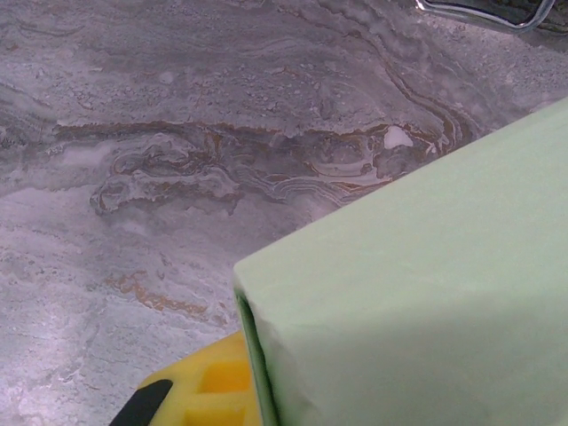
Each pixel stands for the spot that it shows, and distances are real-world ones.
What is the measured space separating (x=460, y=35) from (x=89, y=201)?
0.312 metres

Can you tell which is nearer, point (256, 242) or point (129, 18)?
point (256, 242)

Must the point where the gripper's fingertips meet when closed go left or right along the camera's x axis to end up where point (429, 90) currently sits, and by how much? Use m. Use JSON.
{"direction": "right", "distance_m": 0.108}

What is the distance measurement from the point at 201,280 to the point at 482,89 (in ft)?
0.843

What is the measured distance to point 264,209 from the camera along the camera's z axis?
9.79 inches

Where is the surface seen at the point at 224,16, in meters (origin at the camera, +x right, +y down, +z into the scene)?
(-0.050, -0.156, 0.273)

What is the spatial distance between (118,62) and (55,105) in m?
0.056

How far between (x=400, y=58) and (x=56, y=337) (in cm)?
32.1

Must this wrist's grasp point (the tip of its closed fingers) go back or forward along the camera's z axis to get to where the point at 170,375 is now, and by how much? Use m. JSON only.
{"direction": "back", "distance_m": 0.028}

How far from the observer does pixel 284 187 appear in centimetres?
25.2

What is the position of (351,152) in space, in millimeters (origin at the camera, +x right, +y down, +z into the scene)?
(46, -45, 258)

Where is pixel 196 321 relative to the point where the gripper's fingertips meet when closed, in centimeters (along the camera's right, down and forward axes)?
(-6.3, 3.8, 14.2)

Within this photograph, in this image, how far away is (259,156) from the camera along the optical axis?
0.837 ft

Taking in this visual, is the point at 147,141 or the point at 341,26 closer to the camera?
the point at 147,141

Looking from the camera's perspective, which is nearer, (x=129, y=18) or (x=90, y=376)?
(x=90, y=376)

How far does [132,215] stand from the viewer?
245 millimetres

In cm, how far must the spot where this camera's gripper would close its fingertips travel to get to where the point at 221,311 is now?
15.4

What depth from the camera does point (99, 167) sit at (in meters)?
0.250

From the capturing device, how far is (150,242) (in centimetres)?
24.2

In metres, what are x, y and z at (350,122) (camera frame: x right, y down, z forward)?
(0.046, -0.069, 0.262)

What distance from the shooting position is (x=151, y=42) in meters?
0.268

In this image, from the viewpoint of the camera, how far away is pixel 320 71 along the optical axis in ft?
0.878

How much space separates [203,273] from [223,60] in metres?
0.162

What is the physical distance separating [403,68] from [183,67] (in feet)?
0.559

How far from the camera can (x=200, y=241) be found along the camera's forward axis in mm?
244
